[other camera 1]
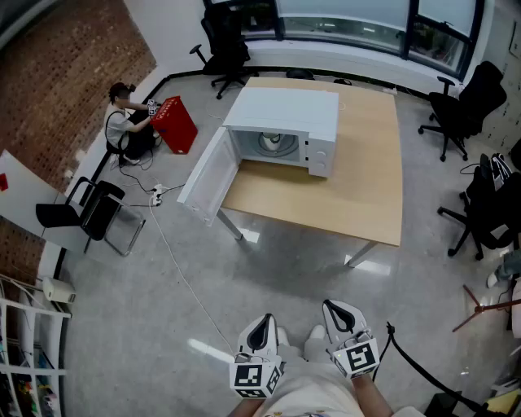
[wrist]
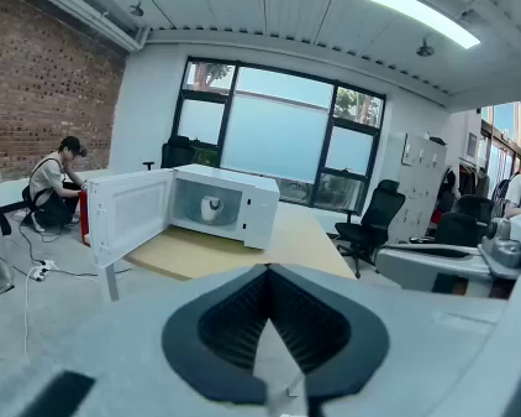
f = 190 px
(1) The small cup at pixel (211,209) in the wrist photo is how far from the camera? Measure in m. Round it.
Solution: 0.8 m.
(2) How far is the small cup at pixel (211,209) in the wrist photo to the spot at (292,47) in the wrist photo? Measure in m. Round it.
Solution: 2.6 m.
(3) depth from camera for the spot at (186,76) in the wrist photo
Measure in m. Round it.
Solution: 2.3 m.
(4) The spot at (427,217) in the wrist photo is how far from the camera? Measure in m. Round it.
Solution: 2.3 m.
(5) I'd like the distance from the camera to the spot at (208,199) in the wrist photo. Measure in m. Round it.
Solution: 0.8 m.
